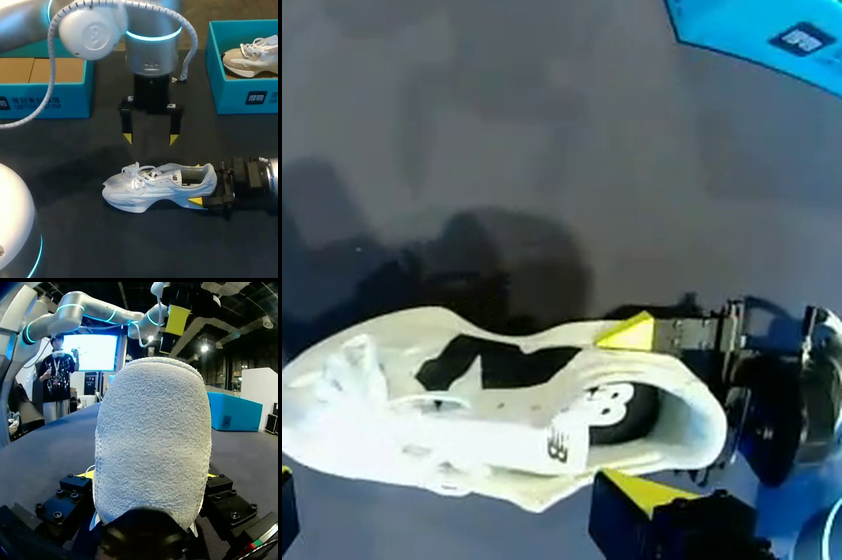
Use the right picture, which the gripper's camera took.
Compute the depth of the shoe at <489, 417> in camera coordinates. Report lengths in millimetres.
About 193 millimetres from the camera.
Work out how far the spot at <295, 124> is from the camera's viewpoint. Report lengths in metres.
Somewhere near 0.243 metres.
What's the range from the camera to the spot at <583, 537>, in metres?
It's roughly 0.328 metres from the lens.
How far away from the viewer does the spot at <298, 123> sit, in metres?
0.244 metres or so.
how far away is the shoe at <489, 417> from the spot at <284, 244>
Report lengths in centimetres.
It comes to 19.3 centimetres.
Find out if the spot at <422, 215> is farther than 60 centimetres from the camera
no
